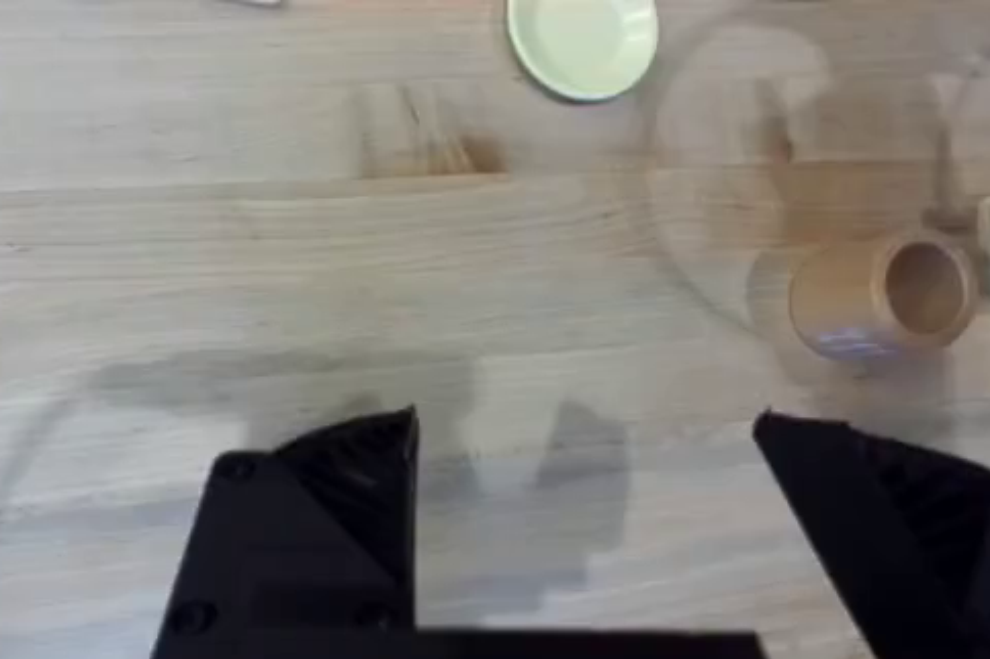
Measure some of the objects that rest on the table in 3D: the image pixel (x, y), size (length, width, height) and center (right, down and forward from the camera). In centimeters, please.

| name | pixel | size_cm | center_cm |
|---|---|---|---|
| wooden cup | [909, 293] | [6.7, 5.6, 6.1] | [18.7, -1.4, 39.8] |

